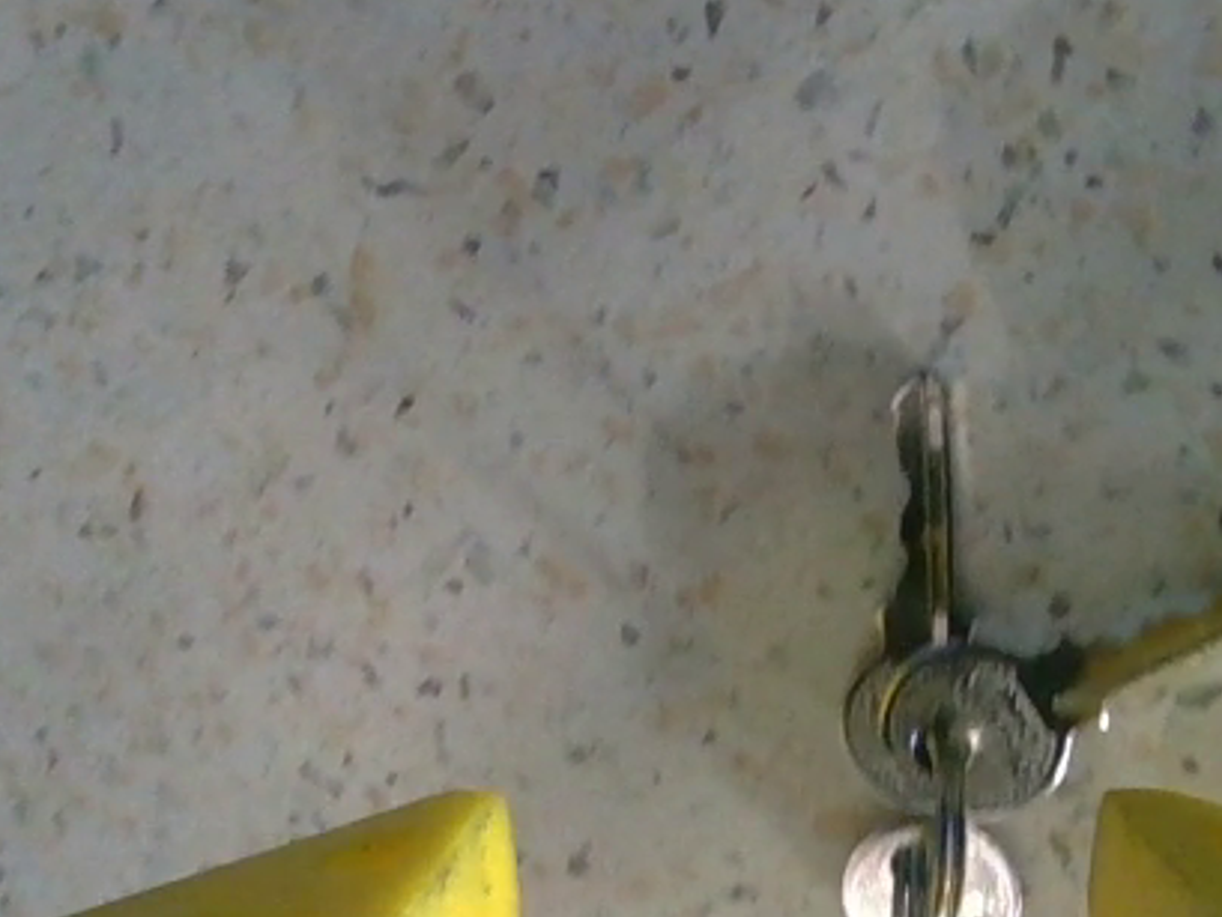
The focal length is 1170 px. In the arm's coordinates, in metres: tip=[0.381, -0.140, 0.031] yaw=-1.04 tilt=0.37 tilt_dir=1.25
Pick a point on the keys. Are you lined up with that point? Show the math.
Keys: pixel (960, 697)
Where the gripper would land: (847, 749)
Offset right in the picture ≈ 0.011 m
Offset up in the picture ≈ 0.006 m
Picture right, in the arm's axes = (cos(yaw), sin(yaw)) = (cos(-1.04), sin(-1.04)) = (0.506, -0.862)
Picture up, in the arm's axes = (-sin(yaw), cos(yaw)) = (0.862, 0.506)
Move = offset right · picture right + offset up · picture up = 0.011 · (0.506, -0.862) + 0.006 · (0.862, 0.506) = (0.011, -0.006) m
Goal = tip + move = (0.381, -0.140) + (0.011, -0.006) = (0.392, -0.146) m
Distance to move = √(0.011² + (-0.006)²) = 0.013 m
Lined up (within 0.02 m)? 0.013 < 0.02, so yes
